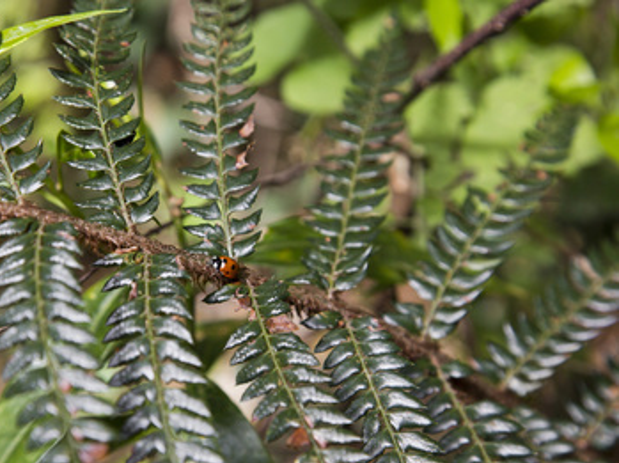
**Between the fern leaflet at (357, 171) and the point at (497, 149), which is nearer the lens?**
The fern leaflet at (357, 171).

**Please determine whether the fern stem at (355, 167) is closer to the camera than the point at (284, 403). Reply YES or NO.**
NO.

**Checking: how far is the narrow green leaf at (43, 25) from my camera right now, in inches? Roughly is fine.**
7 inches.

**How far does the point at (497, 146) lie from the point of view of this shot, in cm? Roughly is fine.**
30 centimetres.

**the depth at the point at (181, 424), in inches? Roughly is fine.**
7 inches.

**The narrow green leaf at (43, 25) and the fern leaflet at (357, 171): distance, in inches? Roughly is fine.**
4 inches.

